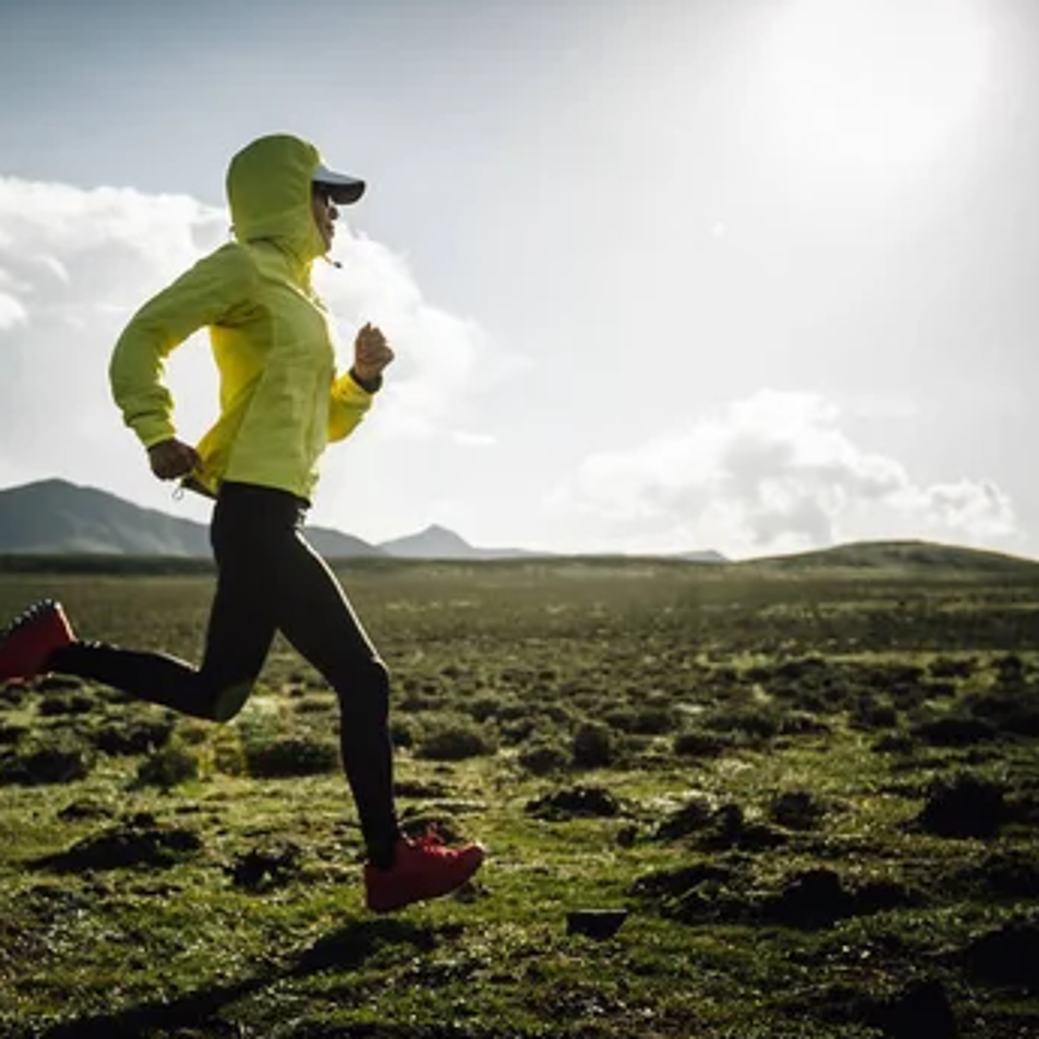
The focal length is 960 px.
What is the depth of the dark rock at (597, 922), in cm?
460.4
